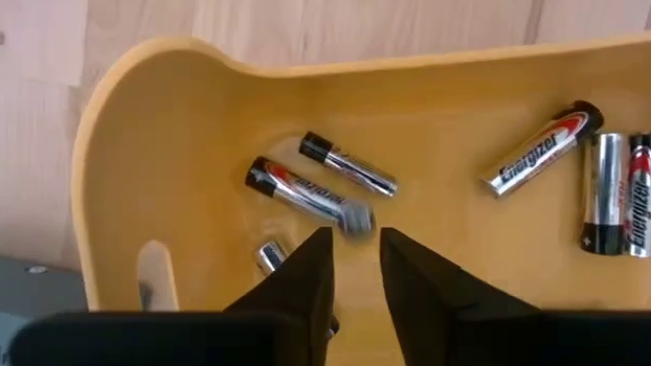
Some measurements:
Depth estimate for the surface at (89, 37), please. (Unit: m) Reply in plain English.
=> From the viewpoint of this photo, the surface at (89, 37) is 0.148 meters away.
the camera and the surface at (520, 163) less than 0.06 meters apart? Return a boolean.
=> false
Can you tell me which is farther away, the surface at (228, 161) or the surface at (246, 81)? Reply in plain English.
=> Looking at the surface at (228, 161) and the surface at (246, 81), the one further back is the surface at (228, 161).
